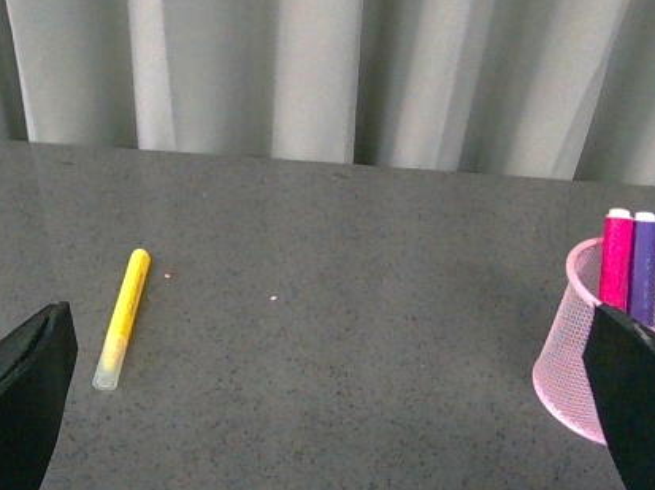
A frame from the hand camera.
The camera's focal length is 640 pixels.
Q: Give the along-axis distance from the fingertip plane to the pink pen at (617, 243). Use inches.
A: 8.4
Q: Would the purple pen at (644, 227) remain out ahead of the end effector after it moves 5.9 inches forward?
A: yes
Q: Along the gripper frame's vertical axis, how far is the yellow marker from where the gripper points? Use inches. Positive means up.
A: -9.2
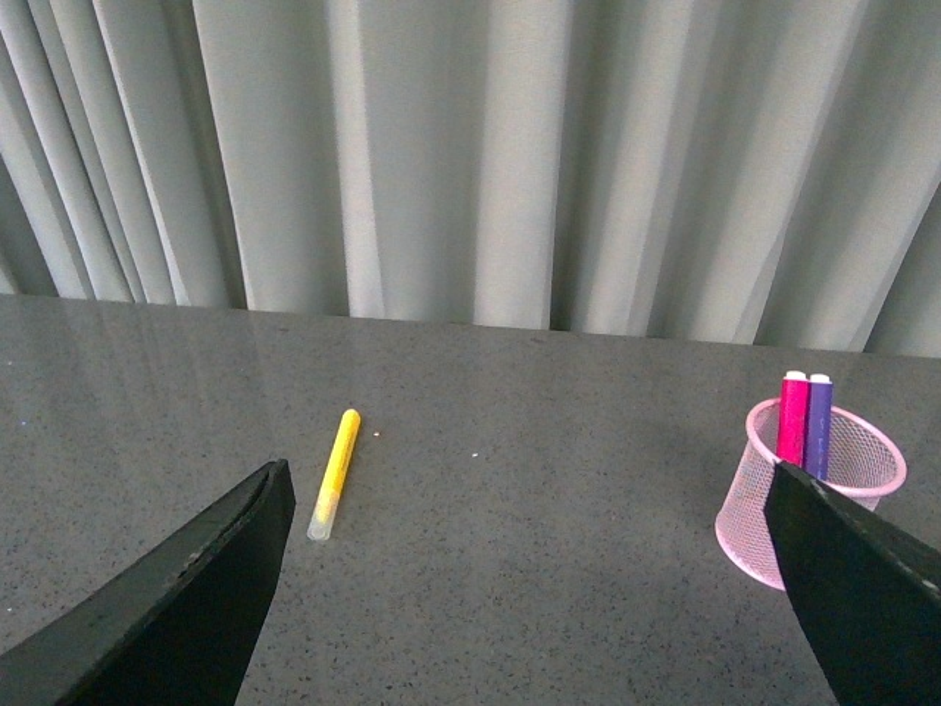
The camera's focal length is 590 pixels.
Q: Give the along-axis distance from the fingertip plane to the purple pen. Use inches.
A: 8.9
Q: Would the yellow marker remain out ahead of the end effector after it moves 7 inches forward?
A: yes
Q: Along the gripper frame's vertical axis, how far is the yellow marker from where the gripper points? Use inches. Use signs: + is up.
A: -9.1
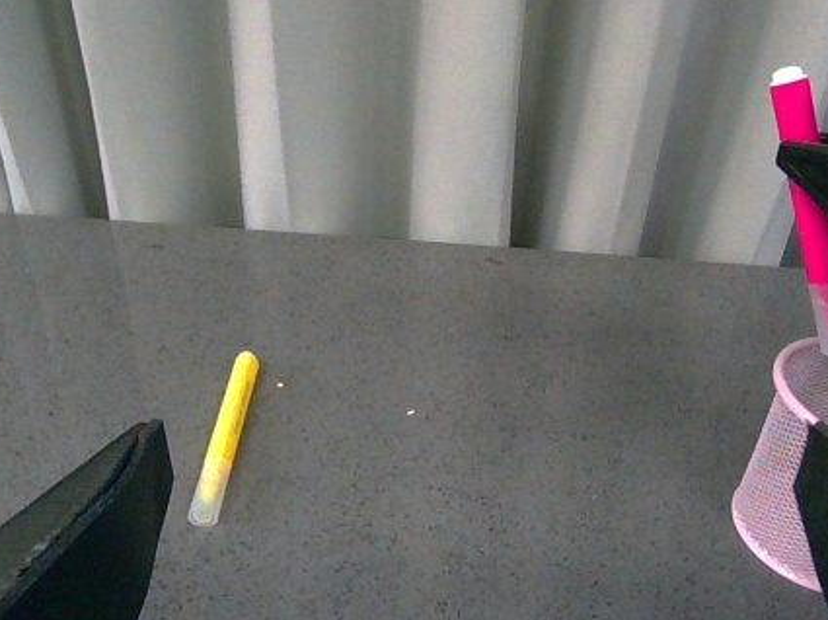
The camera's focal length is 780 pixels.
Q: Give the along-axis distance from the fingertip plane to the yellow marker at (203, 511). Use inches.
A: 8.5
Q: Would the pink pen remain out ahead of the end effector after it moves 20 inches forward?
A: no
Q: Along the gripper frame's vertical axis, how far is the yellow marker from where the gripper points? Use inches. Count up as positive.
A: -9.2
